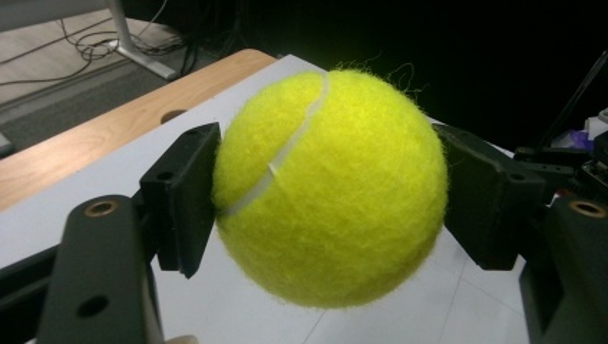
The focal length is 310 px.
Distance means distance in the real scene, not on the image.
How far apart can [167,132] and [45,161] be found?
0.471 feet

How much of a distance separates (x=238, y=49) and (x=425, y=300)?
149.3 centimetres

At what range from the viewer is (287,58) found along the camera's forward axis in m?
0.585

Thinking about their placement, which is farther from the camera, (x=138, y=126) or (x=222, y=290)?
(x=138, y=126)

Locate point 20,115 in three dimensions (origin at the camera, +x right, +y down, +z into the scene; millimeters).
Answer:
(-1246, -250, 1359)

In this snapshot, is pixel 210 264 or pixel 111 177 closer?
pixel 210 264

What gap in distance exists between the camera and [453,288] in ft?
0.984

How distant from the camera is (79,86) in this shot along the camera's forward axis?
155.9 centimetres

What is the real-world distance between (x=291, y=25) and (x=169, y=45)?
960mm

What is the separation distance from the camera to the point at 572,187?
27.2 centimetres

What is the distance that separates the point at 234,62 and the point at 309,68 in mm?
145

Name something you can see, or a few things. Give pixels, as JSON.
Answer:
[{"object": "fuzzy yellow-green tennis ball", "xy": [330, 191]}]

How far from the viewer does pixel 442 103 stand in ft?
3.564

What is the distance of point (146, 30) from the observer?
2031mm

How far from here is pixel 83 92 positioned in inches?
60.12

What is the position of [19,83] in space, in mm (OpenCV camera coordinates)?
(-1389, -432, 1509)

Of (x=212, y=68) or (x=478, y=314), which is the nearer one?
(x=478, y=314)

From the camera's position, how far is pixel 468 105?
102.6 cm
